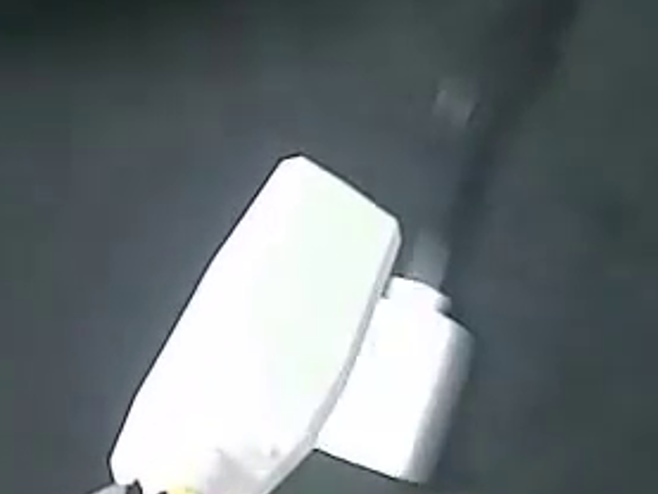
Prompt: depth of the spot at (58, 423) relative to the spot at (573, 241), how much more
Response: 8.3 cm

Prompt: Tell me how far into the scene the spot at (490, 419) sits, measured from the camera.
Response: 32.7 cm

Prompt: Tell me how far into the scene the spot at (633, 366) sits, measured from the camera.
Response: 31.1 cm

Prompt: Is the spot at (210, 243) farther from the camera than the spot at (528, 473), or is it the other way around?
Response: The spot at (210, 243)

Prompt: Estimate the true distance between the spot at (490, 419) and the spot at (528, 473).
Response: 1.9 cm

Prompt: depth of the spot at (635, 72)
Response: 32.7 cm

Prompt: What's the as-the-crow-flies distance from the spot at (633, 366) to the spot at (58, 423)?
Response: 21.6 cm

